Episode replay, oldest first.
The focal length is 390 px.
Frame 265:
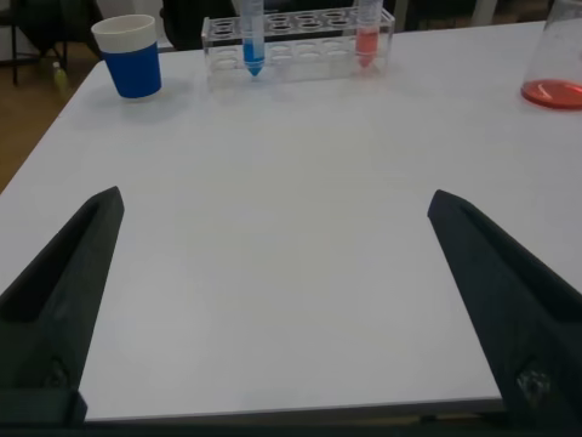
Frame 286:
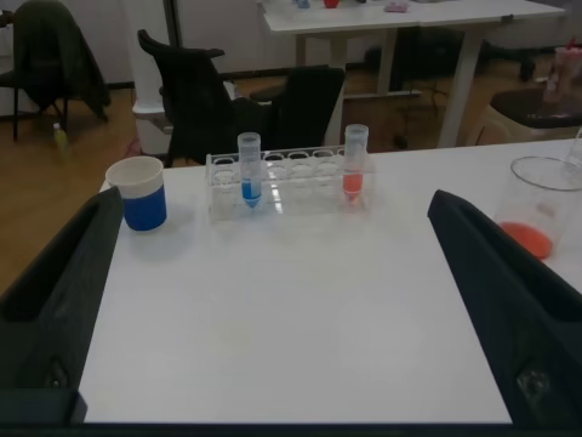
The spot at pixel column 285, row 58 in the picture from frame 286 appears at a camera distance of 131.8 inches.
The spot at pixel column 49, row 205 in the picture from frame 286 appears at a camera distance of 71.2 inches.
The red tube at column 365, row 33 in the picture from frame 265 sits 19.6 inches from the camera.
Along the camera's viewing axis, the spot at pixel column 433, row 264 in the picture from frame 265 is 11.7 inches out.
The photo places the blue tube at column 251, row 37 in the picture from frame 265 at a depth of 18.8 inches.
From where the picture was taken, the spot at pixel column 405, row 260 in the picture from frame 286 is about 20.0 inches away.
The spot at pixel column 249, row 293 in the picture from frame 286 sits 18.1 inches from the camera.
